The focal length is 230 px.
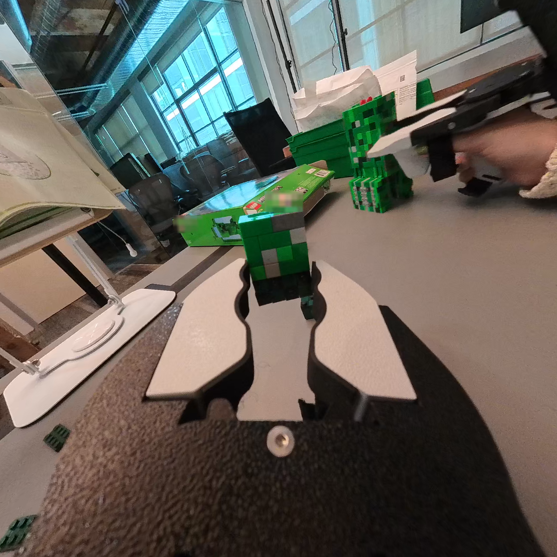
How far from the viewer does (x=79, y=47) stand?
142.55 inches

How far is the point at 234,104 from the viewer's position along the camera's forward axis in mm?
4364

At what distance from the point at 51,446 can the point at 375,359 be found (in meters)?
0.30

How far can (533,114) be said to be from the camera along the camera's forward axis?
21.4 centimetres

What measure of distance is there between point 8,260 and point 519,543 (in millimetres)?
427

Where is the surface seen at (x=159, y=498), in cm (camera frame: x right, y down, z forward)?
(-2.1, 3.9, 4.2)

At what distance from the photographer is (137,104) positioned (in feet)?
16.27

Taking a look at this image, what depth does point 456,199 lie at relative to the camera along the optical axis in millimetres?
313

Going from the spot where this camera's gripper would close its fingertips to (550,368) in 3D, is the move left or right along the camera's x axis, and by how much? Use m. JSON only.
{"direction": "right", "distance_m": 0.151}

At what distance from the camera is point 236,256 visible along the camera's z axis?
0.44 m

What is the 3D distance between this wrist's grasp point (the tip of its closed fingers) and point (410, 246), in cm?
19.7

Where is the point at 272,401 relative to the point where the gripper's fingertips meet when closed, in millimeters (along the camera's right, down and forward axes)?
(-5, 101, 30)

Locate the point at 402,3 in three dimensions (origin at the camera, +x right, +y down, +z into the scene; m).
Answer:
(1.462, -3.244, 2.755)

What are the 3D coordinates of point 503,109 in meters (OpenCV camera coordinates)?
(0.206, -0.155, 0.214)

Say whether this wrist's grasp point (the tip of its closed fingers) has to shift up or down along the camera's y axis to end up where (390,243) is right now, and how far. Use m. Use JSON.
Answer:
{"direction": "up", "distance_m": 0.034}

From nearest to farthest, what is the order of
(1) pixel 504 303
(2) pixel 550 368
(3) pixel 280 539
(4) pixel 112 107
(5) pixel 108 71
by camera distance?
1. (3) pixel 280 539
2. (2) pixel 550 368
3. (1) pixel 504 303
4. (5) pixel 108 71
5. (4) pixel 112 107

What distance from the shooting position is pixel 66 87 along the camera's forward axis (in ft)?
13.31

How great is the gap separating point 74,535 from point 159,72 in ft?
20.84

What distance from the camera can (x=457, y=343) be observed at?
0.524ft

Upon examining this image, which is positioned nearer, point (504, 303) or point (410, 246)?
point (504, 303)

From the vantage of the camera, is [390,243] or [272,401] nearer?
[272,401]

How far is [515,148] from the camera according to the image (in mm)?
223

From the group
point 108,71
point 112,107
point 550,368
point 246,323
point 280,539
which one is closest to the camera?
point 280,539

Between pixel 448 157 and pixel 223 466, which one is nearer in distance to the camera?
pixel 223 466

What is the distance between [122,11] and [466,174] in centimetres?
511.3

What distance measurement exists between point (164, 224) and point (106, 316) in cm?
274.4

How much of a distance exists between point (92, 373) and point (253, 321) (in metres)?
0.22
